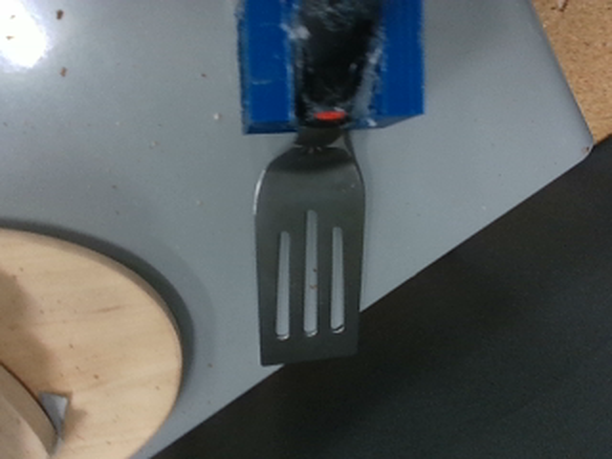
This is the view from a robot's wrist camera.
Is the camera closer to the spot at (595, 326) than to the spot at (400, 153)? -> No
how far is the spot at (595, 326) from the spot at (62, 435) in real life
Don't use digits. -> Thirty-one centimetres
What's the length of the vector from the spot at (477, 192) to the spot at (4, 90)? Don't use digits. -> Seventeen centimetres
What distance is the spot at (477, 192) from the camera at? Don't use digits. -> Twenty-three centimetres
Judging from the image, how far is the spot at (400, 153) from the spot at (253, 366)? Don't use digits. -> Eleven centimetres
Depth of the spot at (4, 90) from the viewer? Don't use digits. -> Nineteen centimetres
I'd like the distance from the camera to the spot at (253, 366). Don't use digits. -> Twenty-five centimetres
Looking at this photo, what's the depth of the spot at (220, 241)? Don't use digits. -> Twenty-two centimetres
